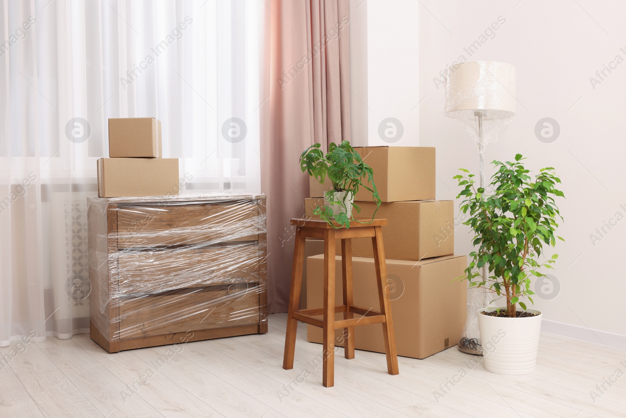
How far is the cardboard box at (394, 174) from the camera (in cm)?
225.4
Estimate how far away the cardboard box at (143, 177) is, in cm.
232.0
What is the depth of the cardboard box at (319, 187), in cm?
275.2
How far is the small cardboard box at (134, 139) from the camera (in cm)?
230.9
